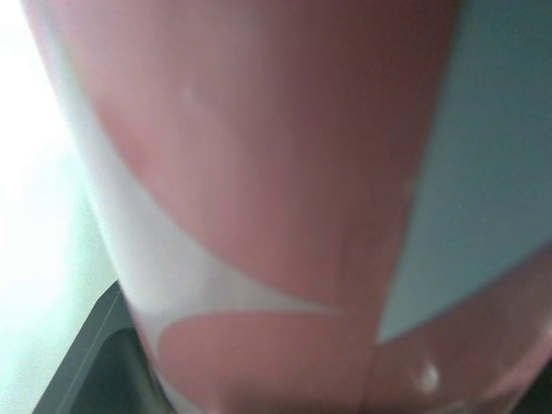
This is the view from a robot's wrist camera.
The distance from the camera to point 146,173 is 0.061 m.
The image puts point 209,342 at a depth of 0.055 m.
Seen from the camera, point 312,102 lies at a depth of 0.052 m.
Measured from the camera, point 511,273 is 0.062 m away.
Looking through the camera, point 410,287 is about 0.060 m away.
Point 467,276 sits 0.061 m from the camera.
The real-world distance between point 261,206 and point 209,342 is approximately 0.024 m.
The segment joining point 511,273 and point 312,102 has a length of 0.048 m.
